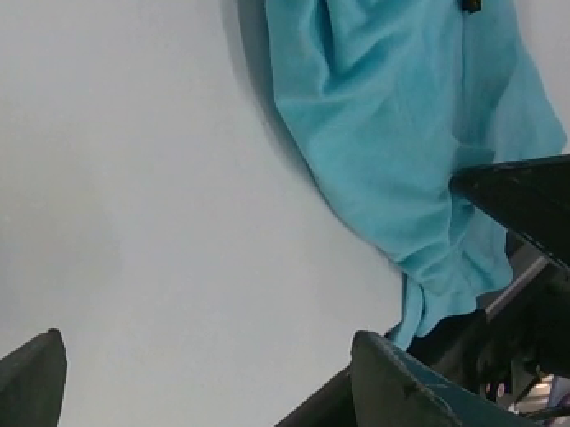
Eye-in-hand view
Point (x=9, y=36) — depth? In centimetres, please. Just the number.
18.1
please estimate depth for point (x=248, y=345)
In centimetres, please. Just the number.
26.9
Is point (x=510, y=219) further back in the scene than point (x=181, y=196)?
Yes.
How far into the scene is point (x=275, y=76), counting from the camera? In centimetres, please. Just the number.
25.1
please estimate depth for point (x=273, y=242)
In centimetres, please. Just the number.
27.5
